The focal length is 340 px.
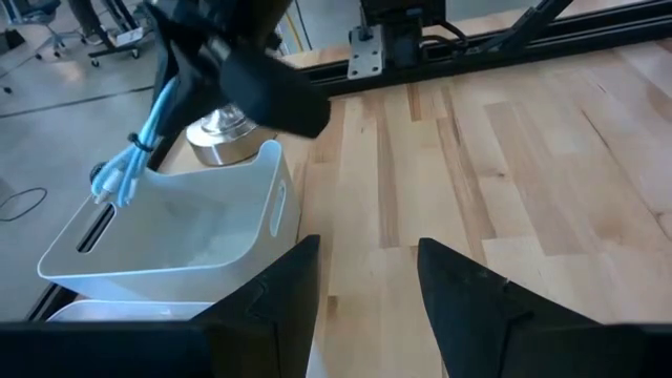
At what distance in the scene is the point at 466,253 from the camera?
28.3 centimetres

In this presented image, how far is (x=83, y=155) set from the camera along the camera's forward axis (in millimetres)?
2467

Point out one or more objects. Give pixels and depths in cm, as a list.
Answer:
- bin (180,236): 37.3 cm

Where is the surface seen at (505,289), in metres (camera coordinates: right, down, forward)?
(0.035, 0.020, 0.070)

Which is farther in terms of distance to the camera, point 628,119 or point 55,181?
point 55,181

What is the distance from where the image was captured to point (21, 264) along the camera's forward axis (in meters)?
1.79

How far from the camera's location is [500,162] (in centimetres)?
34.2

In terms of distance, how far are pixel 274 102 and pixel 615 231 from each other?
279mm

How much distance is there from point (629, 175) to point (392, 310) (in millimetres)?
241

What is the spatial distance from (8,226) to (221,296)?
8.622ft

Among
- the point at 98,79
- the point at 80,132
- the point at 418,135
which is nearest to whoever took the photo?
the point at 418,135

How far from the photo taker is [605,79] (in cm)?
39.1

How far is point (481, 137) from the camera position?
374 mm

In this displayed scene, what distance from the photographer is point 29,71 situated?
418.8 cm

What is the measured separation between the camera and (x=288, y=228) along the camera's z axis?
31.3 cm

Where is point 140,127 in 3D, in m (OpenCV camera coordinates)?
(-1.516, -0.492, 2.572)

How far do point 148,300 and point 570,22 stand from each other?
610mm

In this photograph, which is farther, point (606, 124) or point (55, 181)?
point (55, 181)
